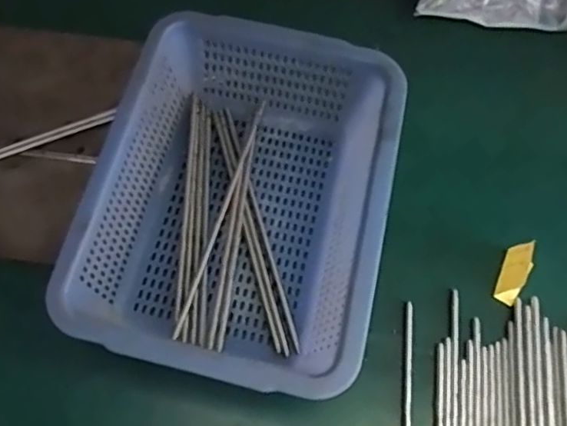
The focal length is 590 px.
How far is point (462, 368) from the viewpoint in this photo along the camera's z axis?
1.679ft

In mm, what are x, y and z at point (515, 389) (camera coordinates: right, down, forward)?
(190, 144, 507)

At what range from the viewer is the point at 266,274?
1.746 feet

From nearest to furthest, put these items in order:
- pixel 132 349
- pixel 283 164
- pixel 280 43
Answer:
pixel 132 349, pixel 280 43, pixel 283 164

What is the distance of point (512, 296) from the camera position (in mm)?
537

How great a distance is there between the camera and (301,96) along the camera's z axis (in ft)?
1.871

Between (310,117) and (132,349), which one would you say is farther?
(310,117)

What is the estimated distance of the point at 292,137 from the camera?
586 mm

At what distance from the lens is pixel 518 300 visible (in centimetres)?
53.8

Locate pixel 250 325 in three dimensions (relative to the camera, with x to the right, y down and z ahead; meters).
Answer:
(-0.029, 0.097, 0.513)

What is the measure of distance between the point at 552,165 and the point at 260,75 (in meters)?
0.337

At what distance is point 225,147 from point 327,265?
0.502ft

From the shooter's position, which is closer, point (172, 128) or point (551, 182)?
point (172, 128)

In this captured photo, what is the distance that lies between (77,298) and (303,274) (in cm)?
20.1

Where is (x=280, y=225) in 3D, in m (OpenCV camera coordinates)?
(-0.003, 0.012, 0.553)

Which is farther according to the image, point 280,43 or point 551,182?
point 551,182

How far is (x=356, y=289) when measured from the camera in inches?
17.40

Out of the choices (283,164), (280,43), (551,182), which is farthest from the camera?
(551,182)

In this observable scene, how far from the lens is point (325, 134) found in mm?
595

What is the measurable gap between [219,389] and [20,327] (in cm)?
17.5

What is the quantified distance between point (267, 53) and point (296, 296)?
0.219m

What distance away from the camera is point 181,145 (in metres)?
0.568

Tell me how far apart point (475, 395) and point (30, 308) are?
37.6 centimetres
